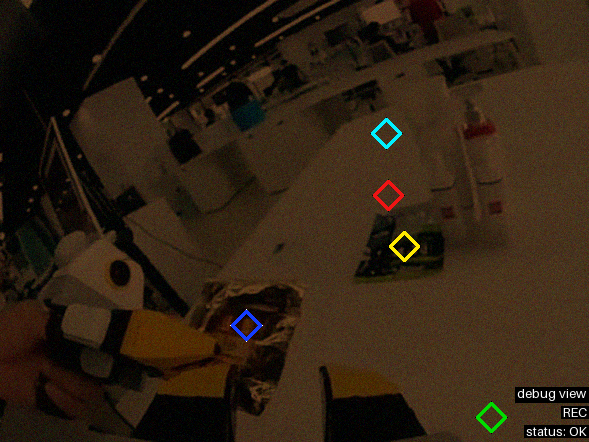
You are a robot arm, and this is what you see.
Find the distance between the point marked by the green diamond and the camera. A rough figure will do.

roughly 16 cm

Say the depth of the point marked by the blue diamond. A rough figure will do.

roughly 13 cm

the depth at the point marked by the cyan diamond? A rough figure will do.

roughly 81 cm

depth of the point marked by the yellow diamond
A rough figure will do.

roughly 38 cm

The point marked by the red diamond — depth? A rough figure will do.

roughly 52 cm

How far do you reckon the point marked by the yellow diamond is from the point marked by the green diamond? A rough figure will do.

roughly 25 cm

